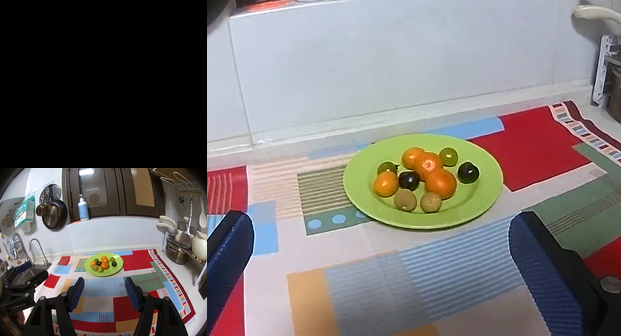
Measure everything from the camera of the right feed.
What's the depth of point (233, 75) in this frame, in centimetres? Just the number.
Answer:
42.2
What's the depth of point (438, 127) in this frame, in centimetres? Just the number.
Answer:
57.8
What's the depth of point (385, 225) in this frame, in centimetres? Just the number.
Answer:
40.7
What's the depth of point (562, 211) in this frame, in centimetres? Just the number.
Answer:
41.9
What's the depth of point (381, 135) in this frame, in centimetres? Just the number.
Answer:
54.7
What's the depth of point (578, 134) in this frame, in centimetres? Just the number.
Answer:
58.9
